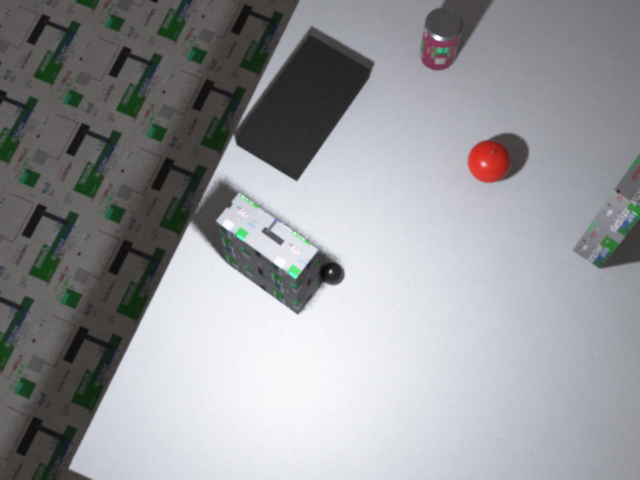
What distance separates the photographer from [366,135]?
2087 mm

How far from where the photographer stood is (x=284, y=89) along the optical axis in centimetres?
207.7

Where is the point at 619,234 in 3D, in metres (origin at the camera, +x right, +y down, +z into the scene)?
(0.477, -0.009, 1.849)

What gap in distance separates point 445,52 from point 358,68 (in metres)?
0.158

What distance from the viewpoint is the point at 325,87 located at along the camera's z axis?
2.078m

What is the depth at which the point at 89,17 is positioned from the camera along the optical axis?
3096mm

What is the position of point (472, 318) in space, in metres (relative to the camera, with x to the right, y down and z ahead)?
(0.260, 0.134, 1.980)

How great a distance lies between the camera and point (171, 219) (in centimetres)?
291.5

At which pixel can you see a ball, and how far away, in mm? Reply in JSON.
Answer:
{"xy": [331, 272], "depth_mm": 1964}

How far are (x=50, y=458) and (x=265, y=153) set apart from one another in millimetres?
1097

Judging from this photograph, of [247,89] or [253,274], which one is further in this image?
[247,89]

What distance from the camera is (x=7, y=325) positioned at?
2827 millimetres

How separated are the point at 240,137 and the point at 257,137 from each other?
30 mm

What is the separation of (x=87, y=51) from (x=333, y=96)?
47.36 inches

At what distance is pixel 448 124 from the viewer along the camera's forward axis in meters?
2.095

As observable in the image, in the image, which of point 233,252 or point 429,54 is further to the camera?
point 429,54

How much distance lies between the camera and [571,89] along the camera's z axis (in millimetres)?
2117

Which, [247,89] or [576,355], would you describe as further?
[247,89]
